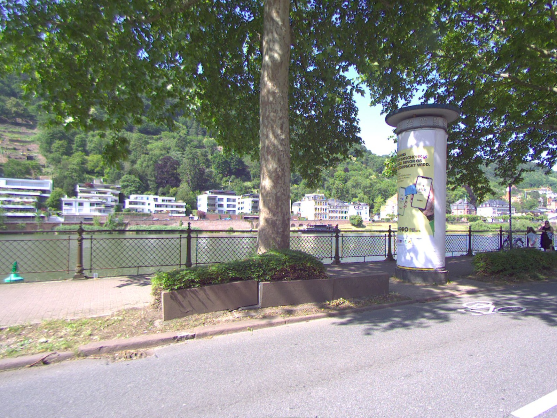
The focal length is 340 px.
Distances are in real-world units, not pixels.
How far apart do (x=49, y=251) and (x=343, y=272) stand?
7.09 meters

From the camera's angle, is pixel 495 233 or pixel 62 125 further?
pixel 495 233

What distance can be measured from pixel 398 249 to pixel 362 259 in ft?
11.2

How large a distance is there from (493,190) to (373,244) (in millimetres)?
10292

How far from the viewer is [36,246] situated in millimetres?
7929

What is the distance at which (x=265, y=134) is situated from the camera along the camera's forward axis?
676cm

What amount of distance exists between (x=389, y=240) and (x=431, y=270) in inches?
179

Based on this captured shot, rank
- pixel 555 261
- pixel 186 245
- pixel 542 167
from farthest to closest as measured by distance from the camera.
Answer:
1. pixel 542 167
2. pixel 555 261
3. pixel 186 245

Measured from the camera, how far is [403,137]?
8776 millimetres

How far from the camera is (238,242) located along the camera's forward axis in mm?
10069

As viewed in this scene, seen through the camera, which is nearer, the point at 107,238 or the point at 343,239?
the point at 107,238

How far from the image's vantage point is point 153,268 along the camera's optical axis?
9310 mm

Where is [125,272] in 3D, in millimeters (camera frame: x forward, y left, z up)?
(8787, 3831, -1544)

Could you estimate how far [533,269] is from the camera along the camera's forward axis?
9.58 metres

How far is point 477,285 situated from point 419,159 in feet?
10.7

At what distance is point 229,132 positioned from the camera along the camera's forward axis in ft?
47.9

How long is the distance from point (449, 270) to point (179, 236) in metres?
7.86

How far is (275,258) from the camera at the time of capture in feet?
19.8

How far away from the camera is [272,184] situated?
6790mm

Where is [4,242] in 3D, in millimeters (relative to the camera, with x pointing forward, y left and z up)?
(7553, 5796, -695)

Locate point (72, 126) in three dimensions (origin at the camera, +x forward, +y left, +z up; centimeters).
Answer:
(815, 474, 182)

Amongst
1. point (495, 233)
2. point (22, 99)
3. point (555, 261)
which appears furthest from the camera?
point (495, 233)

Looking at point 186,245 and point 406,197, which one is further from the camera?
point 186,245
